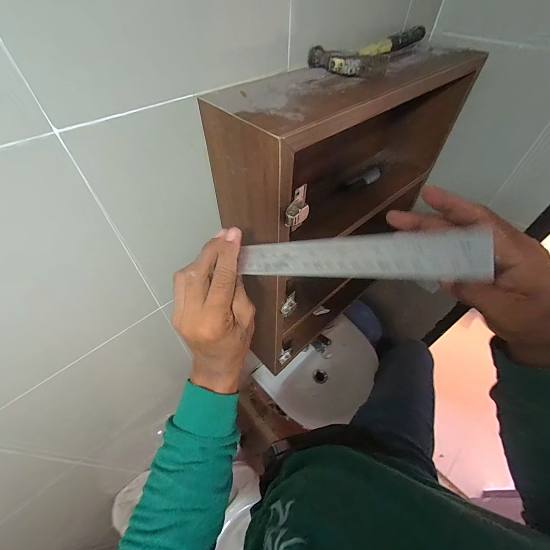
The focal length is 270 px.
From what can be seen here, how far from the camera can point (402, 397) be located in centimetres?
56.5

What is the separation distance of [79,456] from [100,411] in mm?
89

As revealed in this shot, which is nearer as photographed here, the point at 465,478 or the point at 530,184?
the point at 530,184

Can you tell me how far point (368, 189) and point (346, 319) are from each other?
67.7cm

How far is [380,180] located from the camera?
586 mm

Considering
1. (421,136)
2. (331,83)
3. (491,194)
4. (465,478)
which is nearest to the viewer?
(331,83)

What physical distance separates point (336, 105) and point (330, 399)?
108.8 cm

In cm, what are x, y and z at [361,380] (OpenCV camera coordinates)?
(36.3, 44.5, 112.8)

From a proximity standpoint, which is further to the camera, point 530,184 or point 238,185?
point 530,184

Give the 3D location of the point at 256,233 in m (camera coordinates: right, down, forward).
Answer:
(-0.026, -0.059, 0.376)

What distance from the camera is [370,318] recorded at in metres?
1.118

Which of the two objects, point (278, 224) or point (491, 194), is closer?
point (278, 224)

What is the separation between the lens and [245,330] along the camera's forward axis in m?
0.284

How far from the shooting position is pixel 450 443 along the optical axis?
53.45 inches

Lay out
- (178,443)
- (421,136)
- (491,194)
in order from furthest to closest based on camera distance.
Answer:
(491,194)
(421,136)
(178,443)

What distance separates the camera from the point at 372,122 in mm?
515

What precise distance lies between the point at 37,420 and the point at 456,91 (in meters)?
0.928

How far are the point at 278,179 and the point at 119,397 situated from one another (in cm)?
63.2

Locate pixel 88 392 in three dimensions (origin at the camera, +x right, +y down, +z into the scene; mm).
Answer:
(-387, 243, 553)

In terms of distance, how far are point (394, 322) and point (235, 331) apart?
0.981m

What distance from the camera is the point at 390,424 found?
1.753ft

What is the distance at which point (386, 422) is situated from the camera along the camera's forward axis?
54.0 cm

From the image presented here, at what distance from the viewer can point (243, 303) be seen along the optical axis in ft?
0.924
